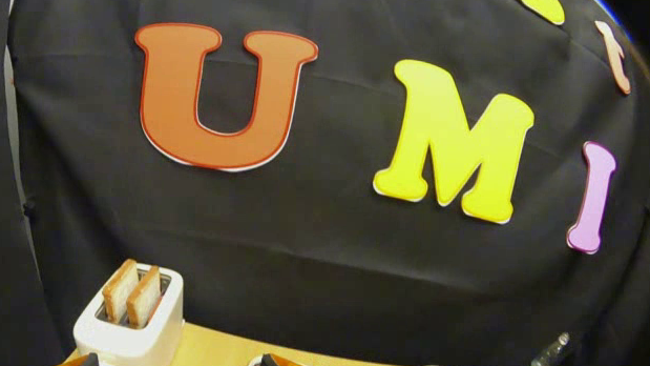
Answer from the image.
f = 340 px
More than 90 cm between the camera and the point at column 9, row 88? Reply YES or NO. NO
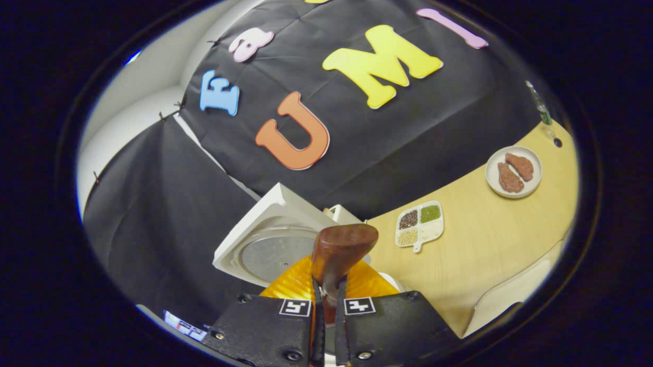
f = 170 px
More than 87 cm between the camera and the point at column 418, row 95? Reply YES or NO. NO
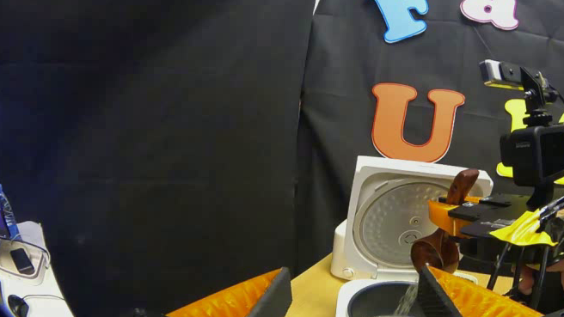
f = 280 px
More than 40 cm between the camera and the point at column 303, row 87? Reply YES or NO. YES
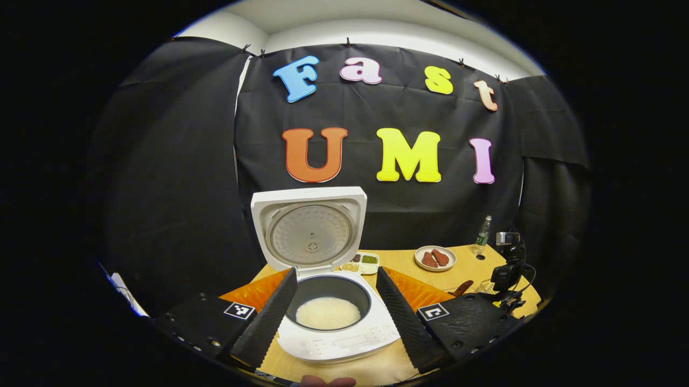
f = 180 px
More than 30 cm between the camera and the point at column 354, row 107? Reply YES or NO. YES
